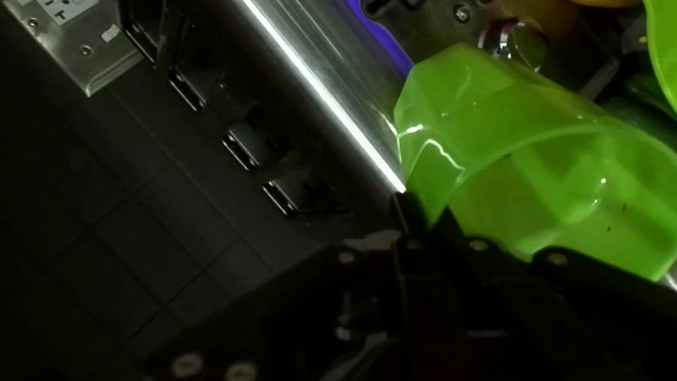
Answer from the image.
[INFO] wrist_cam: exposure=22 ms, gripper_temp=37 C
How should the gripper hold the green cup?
Gently by the rim, without squeezing hard.
Looking at this photo, is the surface at (388, 27) or the surface at (121, 18) farther from where the picture was taken?
The surface at (121, 18)
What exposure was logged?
The logged exposure was 22 ms.
i need the depth for the surface at (306, 157)
Roughly 301 millimeters
Can you tell if the surface at (225, 205) is closer to the camera than the green cup at (470, 104)?
No
Seen from the camera, which is farther off, the surface at (394, 172) or the surface at (137, 113)?
The surface at (137, 113)
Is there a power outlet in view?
Yes, at the top left.
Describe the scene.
A dark gripper reaches toward a translucent green plastic cup lying on its side among other items by a shiny metal edge. To the left are dark tiles, with a power outlet in a metal plate at the top corner. The lighting is dim.
